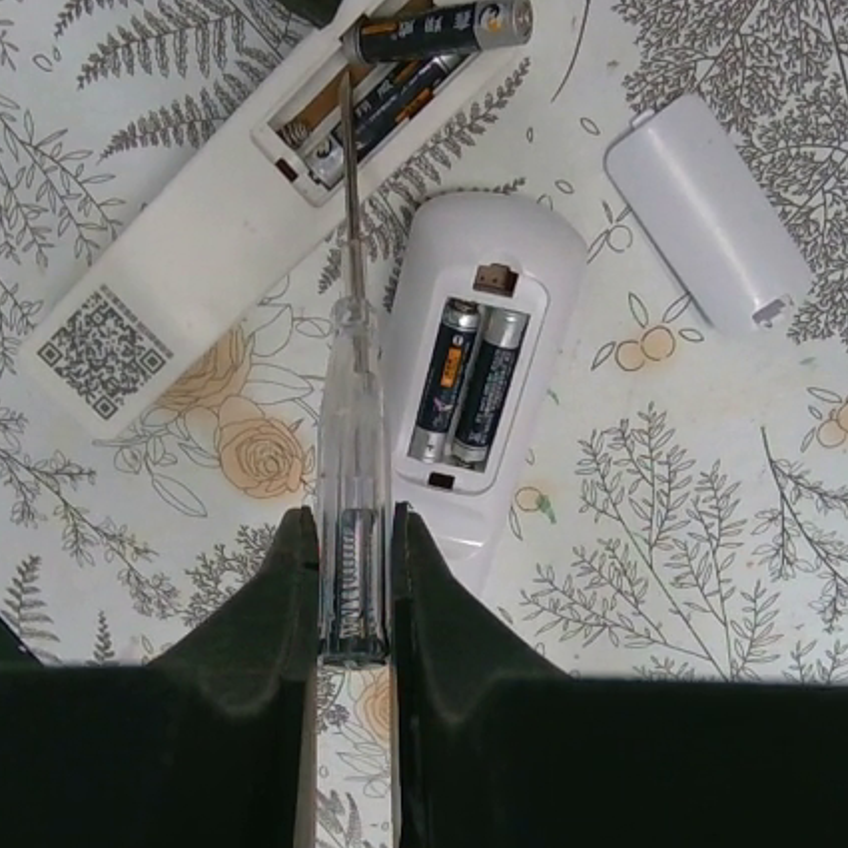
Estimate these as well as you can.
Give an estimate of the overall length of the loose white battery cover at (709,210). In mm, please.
61 millimeters.

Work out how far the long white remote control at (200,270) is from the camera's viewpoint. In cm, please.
19.5 centimeters.

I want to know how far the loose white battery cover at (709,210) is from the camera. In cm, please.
19.4 centimeters.

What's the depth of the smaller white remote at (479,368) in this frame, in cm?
20.1 centimeters.

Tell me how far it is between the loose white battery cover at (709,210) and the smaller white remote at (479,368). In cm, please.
6.9 centimeters.

